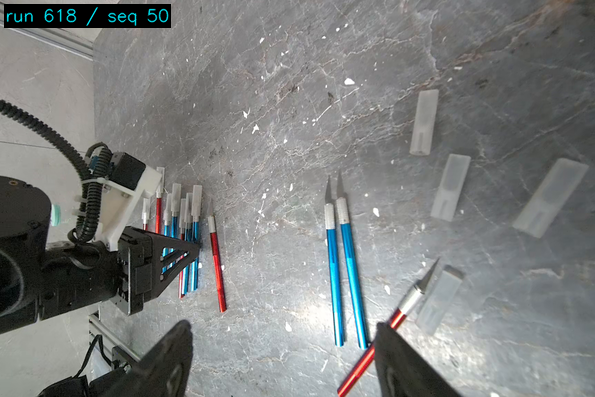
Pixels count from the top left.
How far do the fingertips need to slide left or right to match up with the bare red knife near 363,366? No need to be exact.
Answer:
6 cm to the right
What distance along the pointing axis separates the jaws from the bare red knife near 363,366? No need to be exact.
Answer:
5 cm
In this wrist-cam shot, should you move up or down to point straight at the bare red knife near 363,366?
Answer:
down
